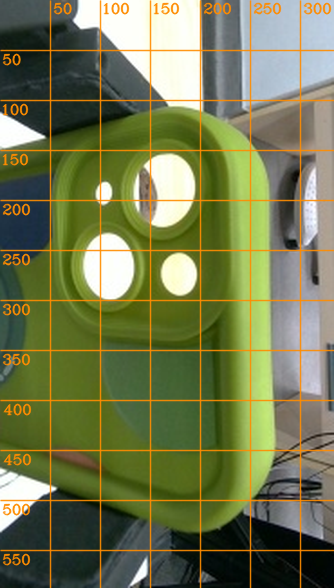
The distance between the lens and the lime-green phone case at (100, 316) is 7.9cm.
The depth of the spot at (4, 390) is 9.3cm.
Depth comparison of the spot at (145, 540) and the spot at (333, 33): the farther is the spot at (333, 33).
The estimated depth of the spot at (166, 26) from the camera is 29.9cm.
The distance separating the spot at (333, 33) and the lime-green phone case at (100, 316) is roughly 141.4cm.
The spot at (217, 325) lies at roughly 6.8cm from the camera.
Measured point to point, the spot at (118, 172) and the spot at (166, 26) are 29.3cm apart.
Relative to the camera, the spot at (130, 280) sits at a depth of 7.7cm.
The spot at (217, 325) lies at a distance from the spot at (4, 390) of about 5.5cm.
